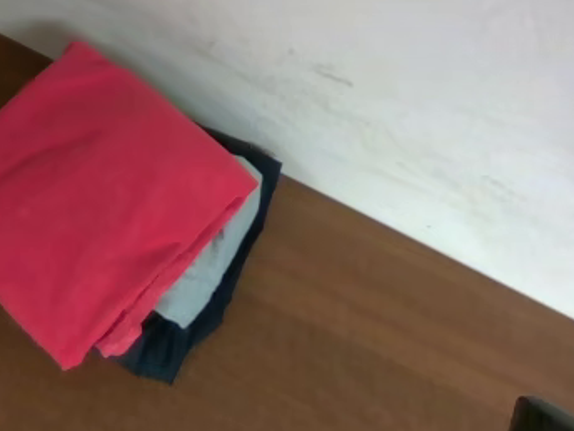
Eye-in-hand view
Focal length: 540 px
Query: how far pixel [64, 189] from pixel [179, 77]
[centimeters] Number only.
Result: 18.3
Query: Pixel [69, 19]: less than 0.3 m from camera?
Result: no
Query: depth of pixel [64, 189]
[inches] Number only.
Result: 17.1
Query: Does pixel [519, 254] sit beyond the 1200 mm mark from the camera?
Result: no
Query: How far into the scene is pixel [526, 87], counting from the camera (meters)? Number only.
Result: 0.433
